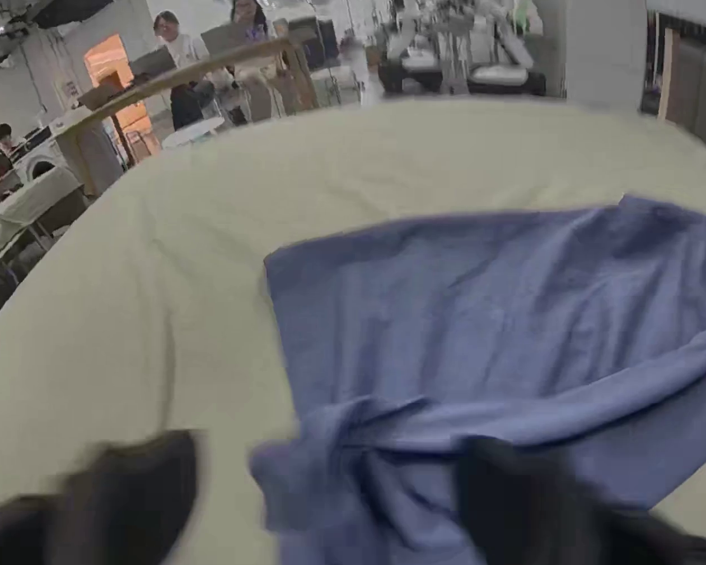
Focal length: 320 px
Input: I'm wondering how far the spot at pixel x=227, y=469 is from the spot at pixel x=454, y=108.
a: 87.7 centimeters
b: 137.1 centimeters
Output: a
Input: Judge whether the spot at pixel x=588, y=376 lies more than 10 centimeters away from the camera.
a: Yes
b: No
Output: a
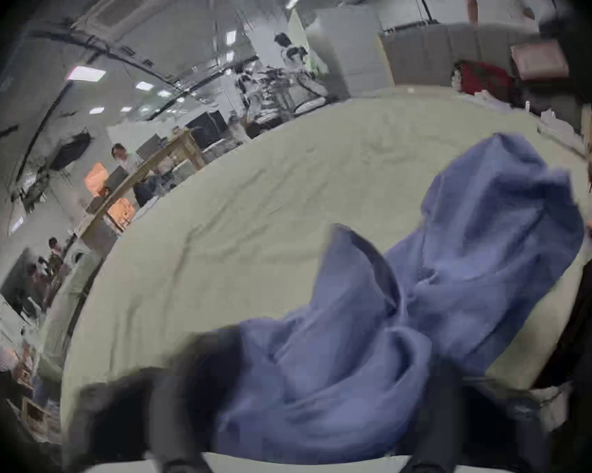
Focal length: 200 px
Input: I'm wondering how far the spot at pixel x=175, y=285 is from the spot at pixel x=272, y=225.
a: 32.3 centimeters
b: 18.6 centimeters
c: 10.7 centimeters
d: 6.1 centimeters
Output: b
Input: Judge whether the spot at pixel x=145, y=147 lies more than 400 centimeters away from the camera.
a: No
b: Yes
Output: a
